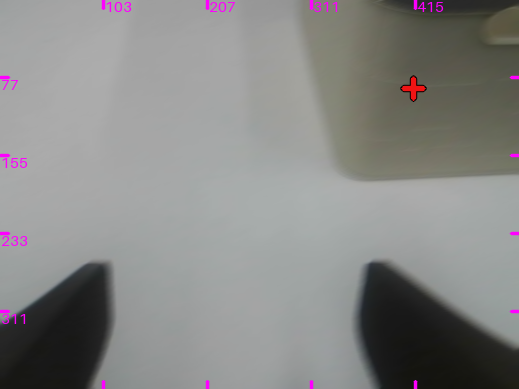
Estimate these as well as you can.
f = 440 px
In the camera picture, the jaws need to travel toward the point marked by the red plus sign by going up.
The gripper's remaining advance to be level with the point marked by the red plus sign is 24.3cm.
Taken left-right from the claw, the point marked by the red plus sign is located 14.3cm right.
